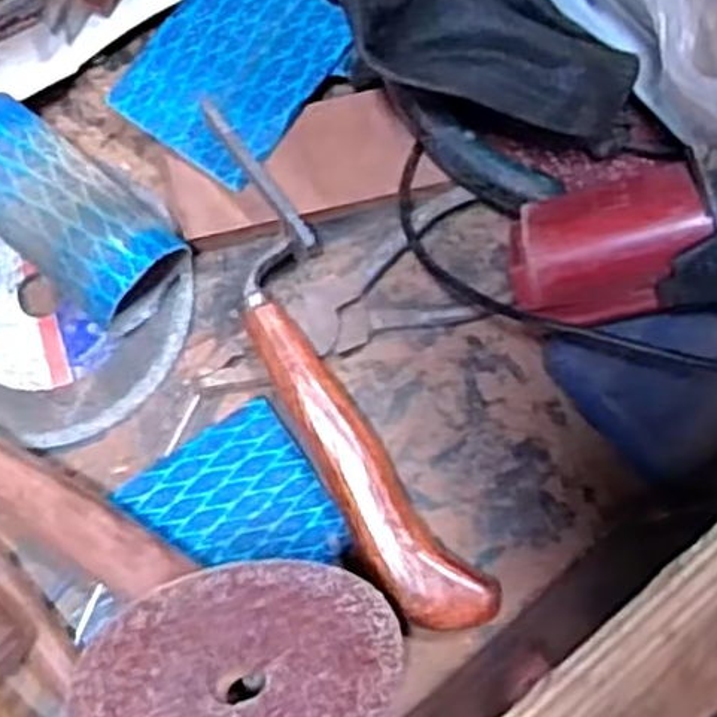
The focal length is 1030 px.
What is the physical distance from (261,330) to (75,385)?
70 millimetres

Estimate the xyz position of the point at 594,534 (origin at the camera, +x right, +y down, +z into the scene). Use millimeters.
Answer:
(76, 57, 340)

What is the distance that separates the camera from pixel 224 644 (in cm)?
29.4

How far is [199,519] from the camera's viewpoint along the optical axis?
1.111ft

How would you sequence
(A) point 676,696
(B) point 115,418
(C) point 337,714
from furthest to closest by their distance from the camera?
(B) point 115,418, (C) point 337,714, (A) point 676,696

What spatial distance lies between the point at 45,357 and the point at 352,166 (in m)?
0.124

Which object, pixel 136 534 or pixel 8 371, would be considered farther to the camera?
pixel 8 371

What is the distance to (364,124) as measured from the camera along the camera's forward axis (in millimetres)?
359

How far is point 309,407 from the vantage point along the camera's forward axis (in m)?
0.329

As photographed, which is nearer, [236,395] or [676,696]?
[676,696]

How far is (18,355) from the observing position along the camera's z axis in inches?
13.87

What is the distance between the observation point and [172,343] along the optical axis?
354mm

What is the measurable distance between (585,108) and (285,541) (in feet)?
0.541

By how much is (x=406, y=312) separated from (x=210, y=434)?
78 mm

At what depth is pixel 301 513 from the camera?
339 mm

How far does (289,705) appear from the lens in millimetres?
311

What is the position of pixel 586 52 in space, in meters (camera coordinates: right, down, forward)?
(0.067, -0.090, 0.304)

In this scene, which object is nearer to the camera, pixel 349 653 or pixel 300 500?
pixel 349 653

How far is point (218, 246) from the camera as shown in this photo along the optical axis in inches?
13.98

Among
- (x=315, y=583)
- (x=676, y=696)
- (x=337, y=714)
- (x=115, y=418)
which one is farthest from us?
(x=115, y=418)

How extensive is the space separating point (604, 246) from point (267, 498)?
0.135 m

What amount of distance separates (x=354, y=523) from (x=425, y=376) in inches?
2.26

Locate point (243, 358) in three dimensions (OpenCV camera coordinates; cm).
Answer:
(-3.9, 0.0, 34.7)
